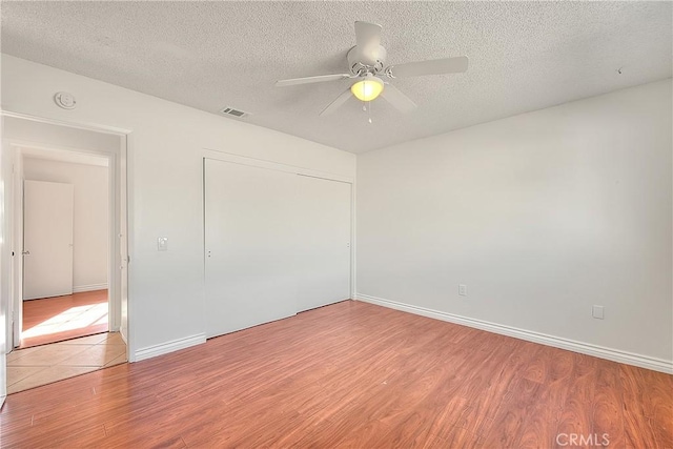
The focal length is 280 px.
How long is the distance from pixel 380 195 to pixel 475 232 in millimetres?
1529

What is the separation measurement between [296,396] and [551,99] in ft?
11.4

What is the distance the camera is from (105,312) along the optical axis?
4000 millimetres

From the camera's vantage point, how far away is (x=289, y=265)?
150 inches

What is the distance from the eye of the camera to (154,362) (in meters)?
2.49

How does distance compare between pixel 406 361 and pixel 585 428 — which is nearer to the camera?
pixel 585 428

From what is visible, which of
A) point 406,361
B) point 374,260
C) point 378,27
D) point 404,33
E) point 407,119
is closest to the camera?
point 378,27

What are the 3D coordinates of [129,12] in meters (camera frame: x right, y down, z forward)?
(-1.20, -1.23, 1.60)

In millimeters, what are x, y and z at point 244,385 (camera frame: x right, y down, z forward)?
(-712, 1244, 2137)

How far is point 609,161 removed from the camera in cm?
256

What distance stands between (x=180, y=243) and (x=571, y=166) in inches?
157

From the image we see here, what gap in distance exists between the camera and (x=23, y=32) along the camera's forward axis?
1.75 m

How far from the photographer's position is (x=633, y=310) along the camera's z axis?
2461 mm

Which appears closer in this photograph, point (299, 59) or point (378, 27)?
point (378, 27)

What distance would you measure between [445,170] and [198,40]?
9.89ft

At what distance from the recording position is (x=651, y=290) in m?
2.39

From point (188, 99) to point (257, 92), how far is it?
2.36 feet

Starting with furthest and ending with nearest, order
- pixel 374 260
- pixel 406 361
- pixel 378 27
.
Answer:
pixel 374 260
pixel 406 361
pixel 378 27

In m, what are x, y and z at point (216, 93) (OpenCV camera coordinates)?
(-1.11, -1.21, 2.55)

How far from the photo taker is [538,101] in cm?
273

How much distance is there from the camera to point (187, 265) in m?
2.84

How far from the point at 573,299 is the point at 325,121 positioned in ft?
10.5

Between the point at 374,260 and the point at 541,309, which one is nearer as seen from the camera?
the point at 541,309
